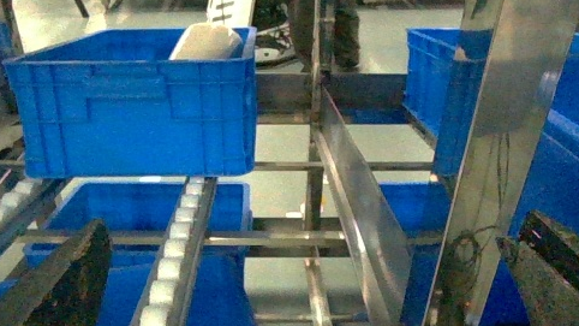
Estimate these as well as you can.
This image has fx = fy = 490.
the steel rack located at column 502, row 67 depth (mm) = 230
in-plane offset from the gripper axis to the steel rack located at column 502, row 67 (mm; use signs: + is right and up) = 100, -23
